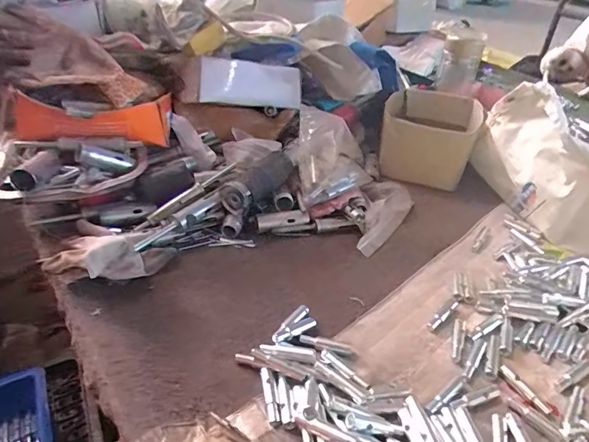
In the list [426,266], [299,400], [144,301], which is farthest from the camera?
[426,266]

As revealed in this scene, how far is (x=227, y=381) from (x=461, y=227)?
0.40 meters

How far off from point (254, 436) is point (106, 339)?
17.0cm

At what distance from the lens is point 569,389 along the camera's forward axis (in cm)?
41.1

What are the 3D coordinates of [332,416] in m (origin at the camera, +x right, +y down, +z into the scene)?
(0.031, 0.158, 0.360)

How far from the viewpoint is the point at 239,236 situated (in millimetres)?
559

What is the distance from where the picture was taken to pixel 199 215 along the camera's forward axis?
1.799 ft

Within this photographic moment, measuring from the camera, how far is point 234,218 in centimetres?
56.5

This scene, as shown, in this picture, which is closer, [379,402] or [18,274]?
[379,402]

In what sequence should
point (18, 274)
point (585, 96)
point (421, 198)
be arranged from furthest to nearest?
point (18, 274)
point (585, 96)
point (421, 198)

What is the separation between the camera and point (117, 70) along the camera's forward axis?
0.58 meters

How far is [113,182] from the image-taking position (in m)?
0.55

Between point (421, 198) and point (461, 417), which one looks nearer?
point (461, 417)

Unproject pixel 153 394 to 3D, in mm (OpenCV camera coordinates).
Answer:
(-118, 145, 373)

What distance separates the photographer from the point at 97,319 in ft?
1.42

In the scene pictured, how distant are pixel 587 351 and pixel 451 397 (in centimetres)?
16.8

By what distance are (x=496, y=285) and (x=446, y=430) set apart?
8.27 inches

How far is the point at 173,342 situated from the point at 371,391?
187 mm

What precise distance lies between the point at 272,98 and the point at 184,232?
31.1 centimetres

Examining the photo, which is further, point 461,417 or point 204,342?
point 204,342

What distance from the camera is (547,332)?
1.510 feet

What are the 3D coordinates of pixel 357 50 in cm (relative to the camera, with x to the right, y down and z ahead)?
(9.9, -27.0, 70.4)

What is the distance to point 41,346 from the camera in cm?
99.1
